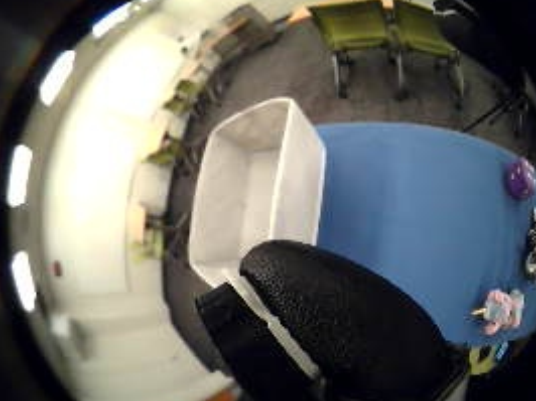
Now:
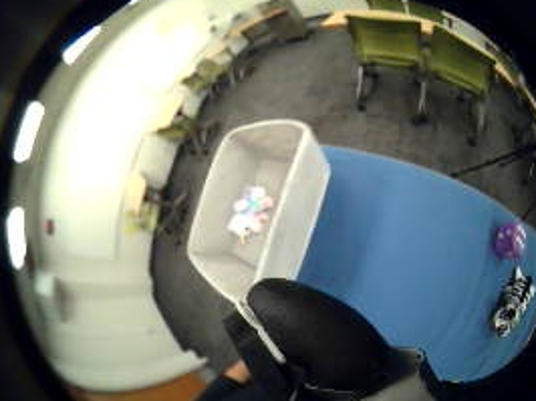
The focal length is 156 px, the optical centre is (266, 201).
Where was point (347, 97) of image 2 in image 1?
[327, 89]
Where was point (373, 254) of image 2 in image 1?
[392, 224]
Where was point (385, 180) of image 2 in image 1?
[384, 145]
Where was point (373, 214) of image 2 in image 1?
[381, 182]
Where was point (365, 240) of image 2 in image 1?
[379, 211]
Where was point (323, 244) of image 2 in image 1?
[335, 226]
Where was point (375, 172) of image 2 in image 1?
[371, 139]
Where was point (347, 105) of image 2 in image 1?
[329, 96]
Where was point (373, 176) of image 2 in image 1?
[370, 144]
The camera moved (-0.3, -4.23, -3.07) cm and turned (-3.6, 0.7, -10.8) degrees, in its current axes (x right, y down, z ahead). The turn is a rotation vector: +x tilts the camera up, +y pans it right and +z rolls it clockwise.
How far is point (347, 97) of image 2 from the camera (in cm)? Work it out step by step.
Match in image 1: (327, 89)
Lens distortion: too large to triangulate
Depth ≈ 113.4 cm
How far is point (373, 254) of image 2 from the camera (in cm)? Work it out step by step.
Match in image 1: (392, 224)
Lens distortion: too large to triangulate
Depth ≈ 28.8 cm
